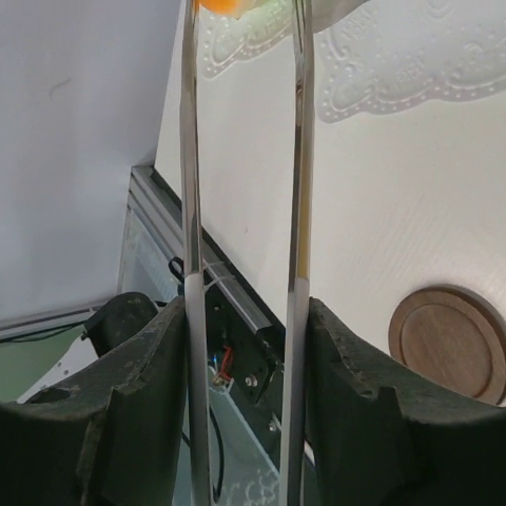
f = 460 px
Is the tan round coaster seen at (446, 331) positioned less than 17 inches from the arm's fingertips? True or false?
true

